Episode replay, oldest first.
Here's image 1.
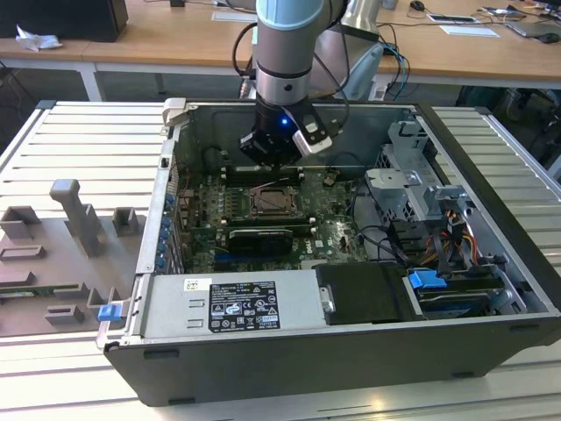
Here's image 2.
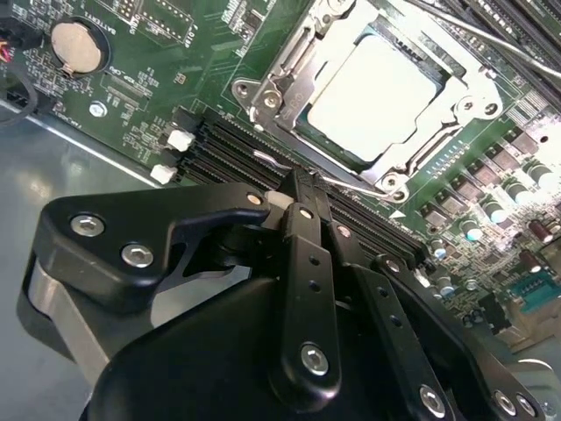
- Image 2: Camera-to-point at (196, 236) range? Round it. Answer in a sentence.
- That's 9 cm.
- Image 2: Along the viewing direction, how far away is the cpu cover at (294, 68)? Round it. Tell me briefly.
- Around 14 cm.
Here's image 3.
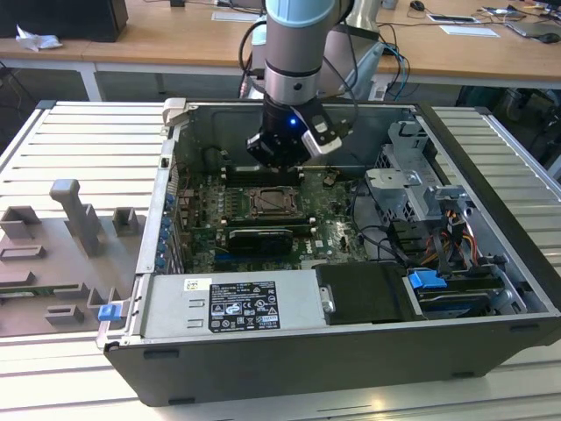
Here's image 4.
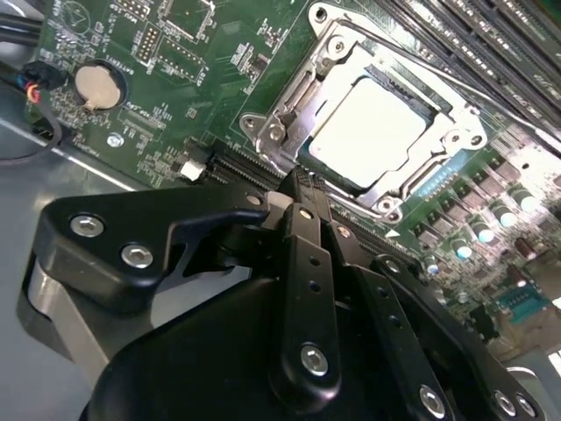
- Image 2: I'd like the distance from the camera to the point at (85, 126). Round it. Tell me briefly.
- 17 cm from the camera.
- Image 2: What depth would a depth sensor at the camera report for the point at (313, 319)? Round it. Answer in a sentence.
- Its depth is about 7 cm.
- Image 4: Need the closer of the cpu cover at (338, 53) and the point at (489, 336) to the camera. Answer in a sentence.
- I'd say the cpu cover at (338, 53).
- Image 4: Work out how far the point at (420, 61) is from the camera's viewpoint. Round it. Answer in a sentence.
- The point at (420, 61) sits about 15 cm away.
